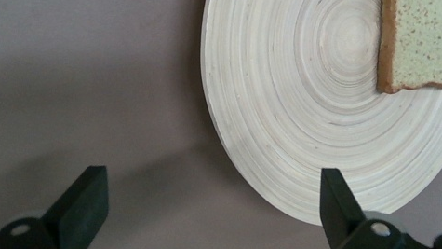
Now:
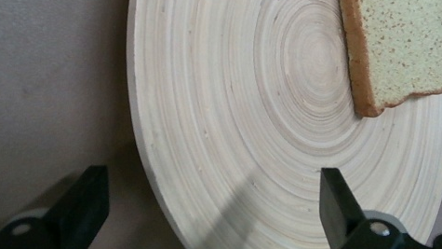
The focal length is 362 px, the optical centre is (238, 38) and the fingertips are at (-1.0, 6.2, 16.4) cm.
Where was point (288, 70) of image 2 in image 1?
[323, 43]
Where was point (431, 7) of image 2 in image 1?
out of view
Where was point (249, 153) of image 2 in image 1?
[276, 95]
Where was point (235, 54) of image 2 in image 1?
[280, 24]
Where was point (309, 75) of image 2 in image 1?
[340, 49]
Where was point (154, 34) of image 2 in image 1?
[222, 4]
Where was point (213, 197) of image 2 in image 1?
[244, 116]
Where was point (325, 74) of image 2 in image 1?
[355, 51]
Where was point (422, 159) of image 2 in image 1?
[430, 139]
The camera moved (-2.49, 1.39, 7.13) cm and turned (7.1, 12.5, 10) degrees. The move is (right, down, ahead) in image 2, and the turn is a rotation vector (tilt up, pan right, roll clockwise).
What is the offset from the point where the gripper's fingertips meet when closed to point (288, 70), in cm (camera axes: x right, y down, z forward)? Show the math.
Same point in image 1: (323, 43)
Lens distortion: small
With the camera's turn undone = (323, 43) rotated by (-7.1, -12.5, -10) degrees = (247, 80)
Shift in x = 247 − 288 = -41 px
Pixels from centre = 247 − 238 = 9 px
Depth = (focal length × move right − pixels from centre × move ahead) ÷ shift = (362 × (-2.49) − 9 × 7.13) ÷ (-41) = (-901.38 − 64.17) ÷ (-41) = -965.55 ÷ (-41) = 23.5 cm
Right of the camera = (x − centre x) × depth ÷ focal length = (288 − 238) × 23.5 ÷ 362 = 3.2 cm
Down from the camera = (y − centre y) × depth ÷ focal length = (70 − 38) × 23.5 ÷ 362 = 2.1 cm
From the fingertips = (right, down, depth) − fingertips = (3.2, 2.1, 23.5) − (-1.0, 6.2, 16.4) = (4.2, -4.1, 7.1) cm
Between the fingers? no
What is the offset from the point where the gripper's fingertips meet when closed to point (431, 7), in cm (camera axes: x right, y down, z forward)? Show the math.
Same point in image 1: out of view, so can't triangulate
Depth ≈ 28.9 cm
Right of the camera ≈ 15.6 cm
Down from the camera ≈ -2.5 cm
From the fingertips = (right, down, depth) − fingertips = (15.6, -2.5, 28.9) − (-1.0, 6.2, 16.4) = (16.6, -8.7, 12.5) cm
Between the fingers? no
